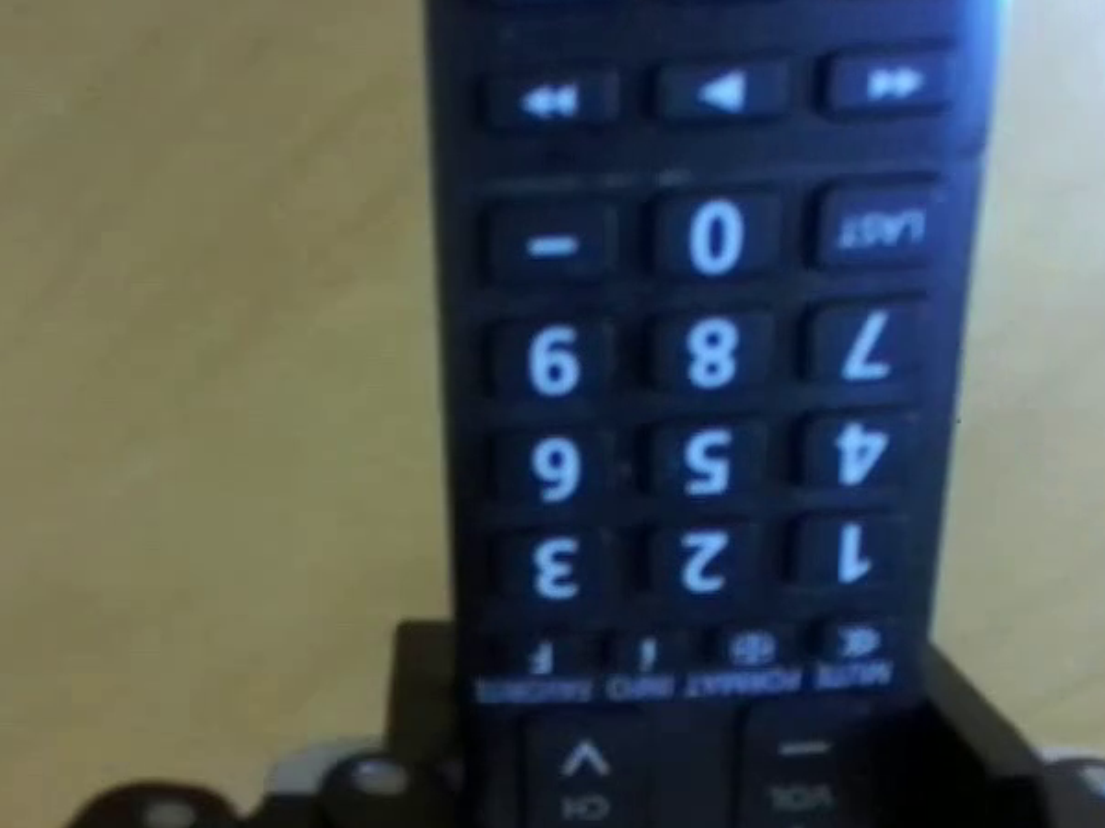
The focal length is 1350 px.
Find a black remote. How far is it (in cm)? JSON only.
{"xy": [711, 67], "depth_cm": 11.9}
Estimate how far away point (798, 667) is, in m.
0.14
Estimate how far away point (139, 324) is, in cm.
21.5
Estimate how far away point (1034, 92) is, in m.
0.20
